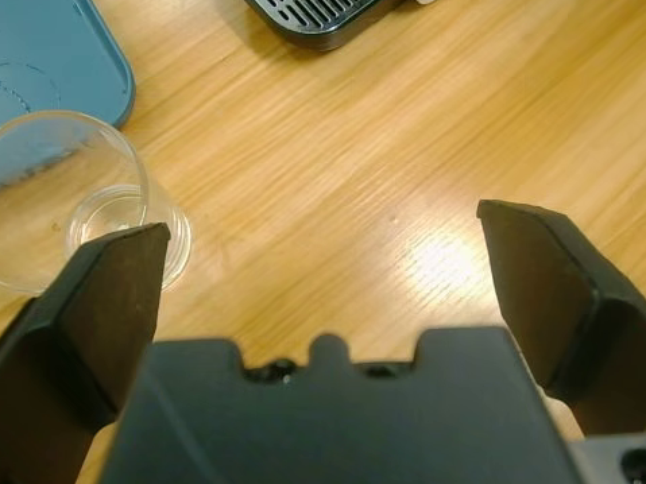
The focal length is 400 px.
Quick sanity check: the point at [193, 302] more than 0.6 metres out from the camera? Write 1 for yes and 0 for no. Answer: 0
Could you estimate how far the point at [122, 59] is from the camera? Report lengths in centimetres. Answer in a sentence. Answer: Relative to the camera, the point at [122, 59] sits at a depth of 24.2 centimetres.
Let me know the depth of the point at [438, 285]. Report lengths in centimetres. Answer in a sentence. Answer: Looking through the camera, the point at [438, 285] is about 24.3 centimetres away.
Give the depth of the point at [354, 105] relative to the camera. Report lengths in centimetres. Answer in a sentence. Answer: The estimated depth of the point at [354, 105] from the camera is 26.1 centimetres.
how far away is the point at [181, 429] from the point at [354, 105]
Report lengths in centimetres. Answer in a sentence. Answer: The point at [354, 105] and the point at [181, 429] are 24.4 centimetres apart.
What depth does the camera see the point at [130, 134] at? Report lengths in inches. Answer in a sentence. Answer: From where the picture was taken, the point at [130, 134] is about 9.6 inches away.
